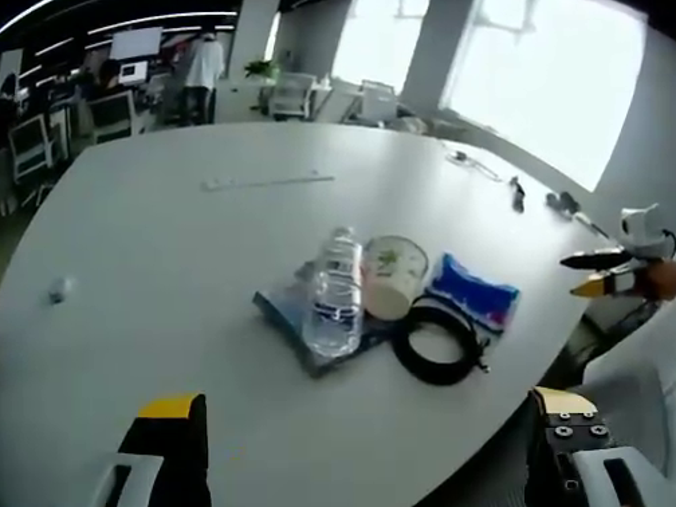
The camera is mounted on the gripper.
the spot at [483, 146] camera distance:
87.7 inches
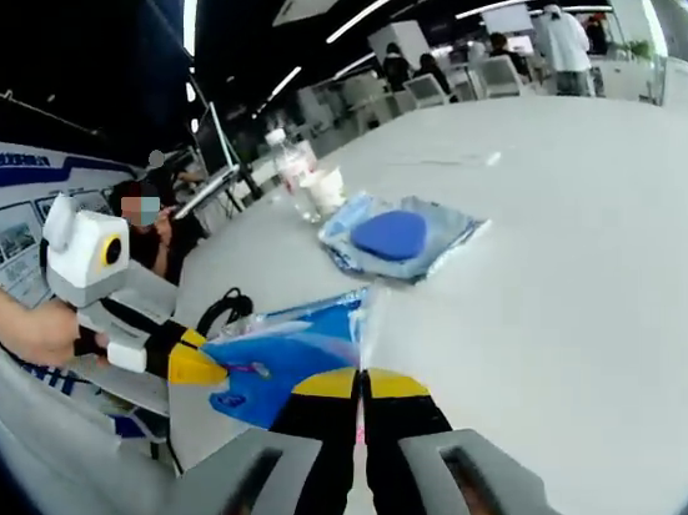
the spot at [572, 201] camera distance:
8.1 inches
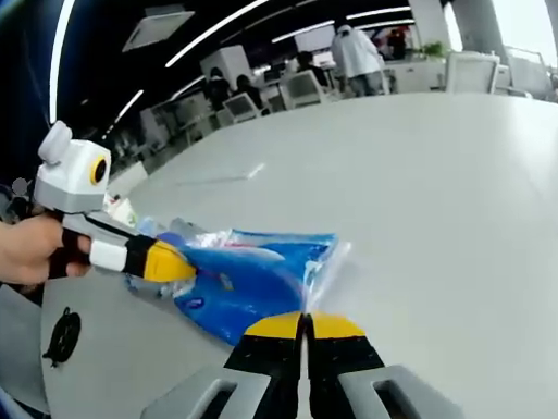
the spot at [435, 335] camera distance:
4.1 inches
